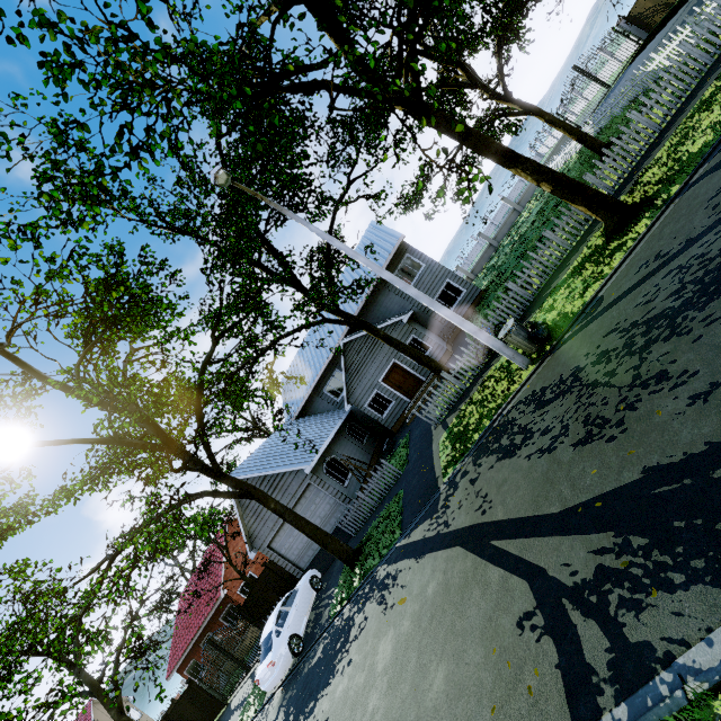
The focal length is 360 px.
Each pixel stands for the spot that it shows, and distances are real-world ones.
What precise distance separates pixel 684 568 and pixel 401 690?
5.31 metres

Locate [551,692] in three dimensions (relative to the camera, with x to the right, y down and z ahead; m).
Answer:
(2.02, 3.52, 3.82)

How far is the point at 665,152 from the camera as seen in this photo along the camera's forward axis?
31.4 ft

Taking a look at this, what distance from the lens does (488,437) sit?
9.45 m

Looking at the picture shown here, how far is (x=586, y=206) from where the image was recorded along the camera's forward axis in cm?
931

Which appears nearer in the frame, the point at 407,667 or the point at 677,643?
the point at 677,643

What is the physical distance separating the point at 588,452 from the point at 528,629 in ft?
8.50

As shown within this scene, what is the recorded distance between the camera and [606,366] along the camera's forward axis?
6.42 metres

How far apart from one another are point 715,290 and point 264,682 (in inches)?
668

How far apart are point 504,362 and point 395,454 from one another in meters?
8.34

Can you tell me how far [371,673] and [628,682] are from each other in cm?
612

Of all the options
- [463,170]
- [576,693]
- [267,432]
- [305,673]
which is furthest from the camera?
[267,432]

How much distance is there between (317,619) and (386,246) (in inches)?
783

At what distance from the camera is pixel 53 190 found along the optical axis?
529 centimetres

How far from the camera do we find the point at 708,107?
8.84m

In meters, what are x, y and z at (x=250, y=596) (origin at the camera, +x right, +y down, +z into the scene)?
(-5.91, 12.69, 19.39)

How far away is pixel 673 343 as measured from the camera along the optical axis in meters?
5.24

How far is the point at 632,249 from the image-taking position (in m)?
8.25

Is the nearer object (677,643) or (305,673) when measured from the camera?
(677,643)

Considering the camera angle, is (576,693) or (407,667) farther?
(407,667)

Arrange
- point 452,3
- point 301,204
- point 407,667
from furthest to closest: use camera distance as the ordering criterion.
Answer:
point 301,204, point 452,3, point 407,667

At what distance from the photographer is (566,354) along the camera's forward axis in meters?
8.17

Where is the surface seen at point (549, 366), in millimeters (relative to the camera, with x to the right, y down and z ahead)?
(4515, 148, 8625)
